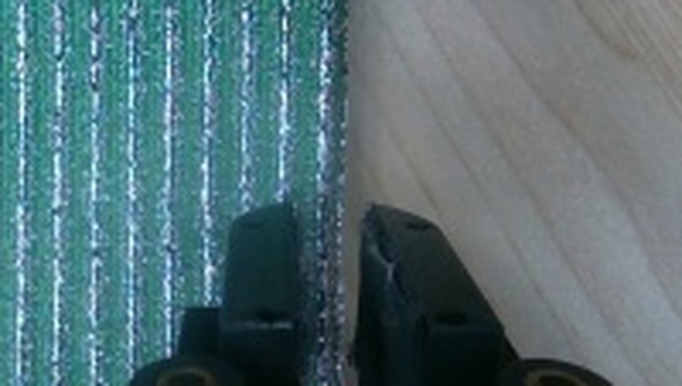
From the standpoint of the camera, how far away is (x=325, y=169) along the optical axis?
116 millimetres

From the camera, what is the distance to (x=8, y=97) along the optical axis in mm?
112

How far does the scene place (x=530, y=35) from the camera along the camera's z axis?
0.139 m

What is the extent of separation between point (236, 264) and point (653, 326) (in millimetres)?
85

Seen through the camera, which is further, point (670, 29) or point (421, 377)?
point (670, 29)

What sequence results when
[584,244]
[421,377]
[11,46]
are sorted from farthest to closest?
[584,244] > [11,46] > [421,377]

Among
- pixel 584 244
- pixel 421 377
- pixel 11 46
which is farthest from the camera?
pixel 584 244

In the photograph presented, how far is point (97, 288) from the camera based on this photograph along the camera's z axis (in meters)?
0.112

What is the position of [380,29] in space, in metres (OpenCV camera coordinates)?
(0.006, -0.029, 0.137)

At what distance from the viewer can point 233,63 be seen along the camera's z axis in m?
0.115

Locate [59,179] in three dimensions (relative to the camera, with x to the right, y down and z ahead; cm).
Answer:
(-4.4, -0.2, 11.2)

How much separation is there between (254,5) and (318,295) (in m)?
0.046

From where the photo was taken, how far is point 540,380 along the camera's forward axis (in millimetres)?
75

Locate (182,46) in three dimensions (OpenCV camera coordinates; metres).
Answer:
(-0.025, -0.023, 0.114)

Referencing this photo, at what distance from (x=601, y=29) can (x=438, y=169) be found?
0.126 feet

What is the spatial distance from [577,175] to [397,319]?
6.6cm

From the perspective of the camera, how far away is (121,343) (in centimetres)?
11.2

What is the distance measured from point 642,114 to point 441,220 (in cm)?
4.0

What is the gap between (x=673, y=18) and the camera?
0.142 metres

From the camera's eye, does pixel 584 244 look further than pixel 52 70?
Yes

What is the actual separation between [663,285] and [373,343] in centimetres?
6.9

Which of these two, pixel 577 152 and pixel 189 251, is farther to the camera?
pixel 577 152

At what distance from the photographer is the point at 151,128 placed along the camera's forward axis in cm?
11.4
